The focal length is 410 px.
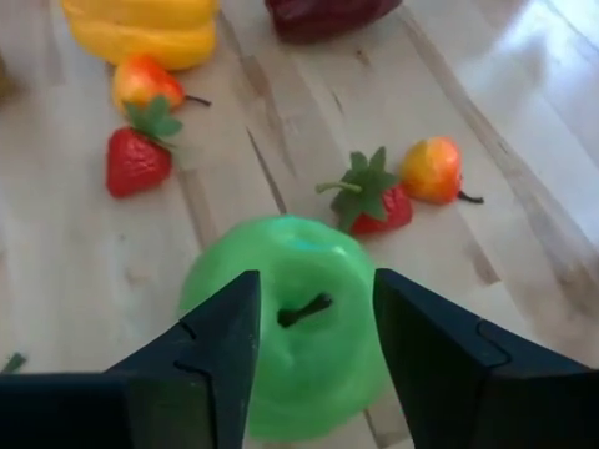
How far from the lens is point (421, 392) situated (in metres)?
0.080

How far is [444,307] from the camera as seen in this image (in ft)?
0.268

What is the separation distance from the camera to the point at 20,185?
20.3cm

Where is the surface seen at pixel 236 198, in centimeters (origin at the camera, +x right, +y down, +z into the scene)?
(-3.2, -1.3, 20.8)

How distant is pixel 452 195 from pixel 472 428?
156 mm

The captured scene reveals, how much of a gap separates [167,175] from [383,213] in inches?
4.41

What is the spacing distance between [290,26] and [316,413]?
19.9 centimetres

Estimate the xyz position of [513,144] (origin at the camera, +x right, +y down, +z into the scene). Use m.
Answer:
(0.120, -0.045, 0.231)

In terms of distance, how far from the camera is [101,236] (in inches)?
7.69

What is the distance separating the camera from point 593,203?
219mm

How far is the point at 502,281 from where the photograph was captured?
199 mm

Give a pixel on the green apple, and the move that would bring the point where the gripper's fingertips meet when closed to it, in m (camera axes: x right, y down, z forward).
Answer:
(280, 327), offset (-0.013, 0.013, 0.013)

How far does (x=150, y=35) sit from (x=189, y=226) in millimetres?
98

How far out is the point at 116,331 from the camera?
7.03 inches

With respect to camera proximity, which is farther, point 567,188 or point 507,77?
point 507,77

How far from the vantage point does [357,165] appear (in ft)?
0.633

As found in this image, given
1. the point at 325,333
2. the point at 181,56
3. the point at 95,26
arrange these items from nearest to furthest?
1. the point at 325,333
2. the point at 95,26
3. the point at 181,56

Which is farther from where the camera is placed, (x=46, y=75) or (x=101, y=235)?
(x=46, y=75)
